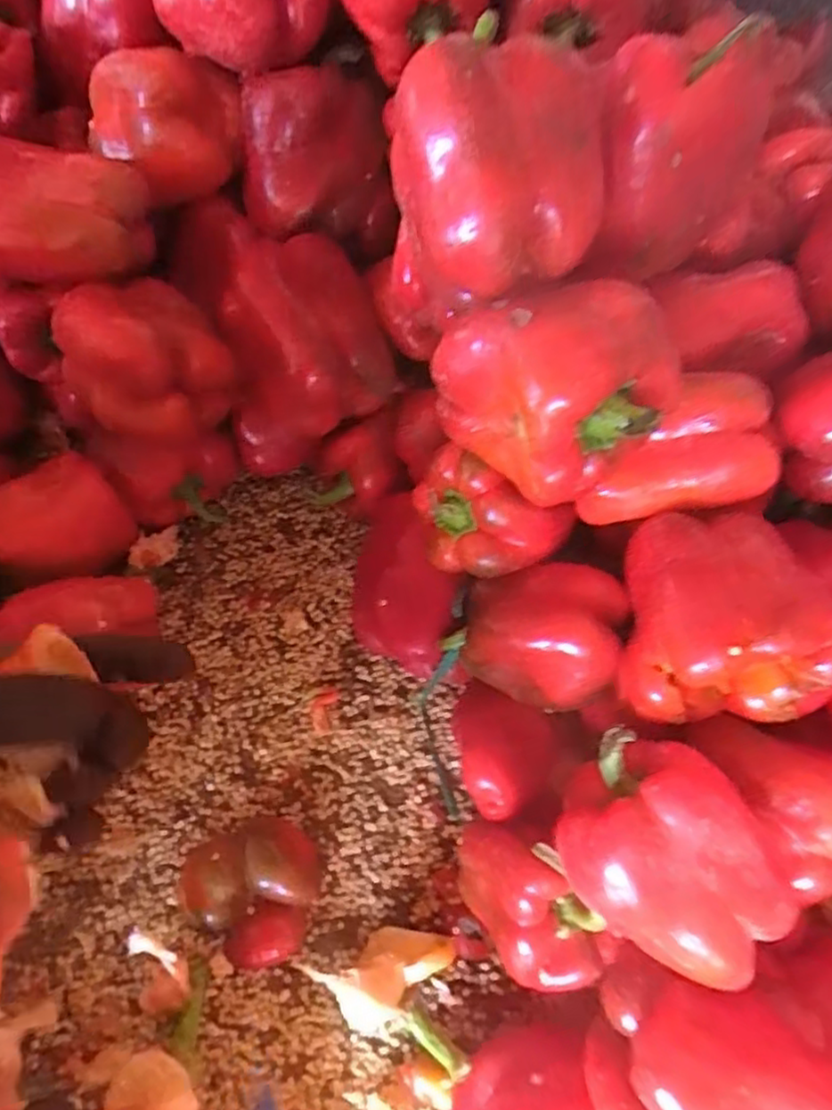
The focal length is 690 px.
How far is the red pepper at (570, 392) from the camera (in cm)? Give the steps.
Edge pixels: (432, 380), (680, 380)
True size ≈ 11.9 cm
Size in the image = 680 − 432 = 248 px
Distance from the camera = focal length × true size / size in the image = 690 × 11.9 / 248 = 33.1 cm
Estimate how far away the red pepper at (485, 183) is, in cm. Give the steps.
Edge pixels: (488, 44), (486, 299)
True size ≈ 11.5 cm
Size in the image = √((488 − 486)² + (299 − 44)²) = 255 px
Distance from the camera = focal length × true size / size in the image = 690 × 11.5 / 255 = 31.1 cm
